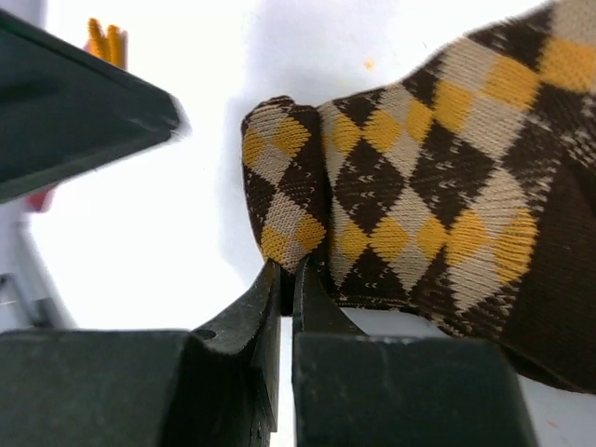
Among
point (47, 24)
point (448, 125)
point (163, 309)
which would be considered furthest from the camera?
point (47, 24)

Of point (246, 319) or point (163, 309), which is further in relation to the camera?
point (163, 309)

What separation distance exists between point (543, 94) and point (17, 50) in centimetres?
13.6

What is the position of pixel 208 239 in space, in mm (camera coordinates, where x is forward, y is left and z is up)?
(211, 56, -10)

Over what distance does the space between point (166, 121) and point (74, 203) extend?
328 millimetres

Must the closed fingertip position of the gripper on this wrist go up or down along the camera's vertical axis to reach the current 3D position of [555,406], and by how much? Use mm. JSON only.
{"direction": "down", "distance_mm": 32}

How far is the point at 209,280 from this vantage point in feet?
0.692

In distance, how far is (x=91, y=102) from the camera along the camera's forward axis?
0.104 metres

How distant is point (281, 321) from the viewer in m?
0.085

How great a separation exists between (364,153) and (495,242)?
0.053 metres

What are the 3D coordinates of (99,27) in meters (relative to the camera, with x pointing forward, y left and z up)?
(0.287, 0.164, 0.154)

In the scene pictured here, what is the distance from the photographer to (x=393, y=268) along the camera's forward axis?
12.0 cm

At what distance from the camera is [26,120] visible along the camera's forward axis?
98 mm

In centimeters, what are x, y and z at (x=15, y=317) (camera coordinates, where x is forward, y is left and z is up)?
(52.6, 42.2, -13.9)

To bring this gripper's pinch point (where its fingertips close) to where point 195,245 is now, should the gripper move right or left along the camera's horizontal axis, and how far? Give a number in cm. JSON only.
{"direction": "left", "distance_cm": 6.1}

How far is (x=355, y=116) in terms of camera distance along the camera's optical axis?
13.1 cm

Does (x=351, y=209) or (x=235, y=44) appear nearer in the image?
(x=351, y=209)

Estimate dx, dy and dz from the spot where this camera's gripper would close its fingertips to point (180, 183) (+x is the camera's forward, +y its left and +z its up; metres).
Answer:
(0.082, 0.074, 0.042)

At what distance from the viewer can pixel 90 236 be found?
344 mm

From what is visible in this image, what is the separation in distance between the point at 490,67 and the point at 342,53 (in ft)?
0.210

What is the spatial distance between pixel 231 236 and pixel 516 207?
0.459ft

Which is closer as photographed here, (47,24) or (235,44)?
(235,44)

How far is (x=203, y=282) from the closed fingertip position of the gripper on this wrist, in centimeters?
8.7

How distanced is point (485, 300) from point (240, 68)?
15.9 cm

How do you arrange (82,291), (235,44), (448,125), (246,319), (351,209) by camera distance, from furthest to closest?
(82,291)
(235,44)
(351,209)
(448,125)
(246,319)

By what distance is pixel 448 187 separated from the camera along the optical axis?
107mm

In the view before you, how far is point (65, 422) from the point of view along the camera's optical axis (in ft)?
0.096
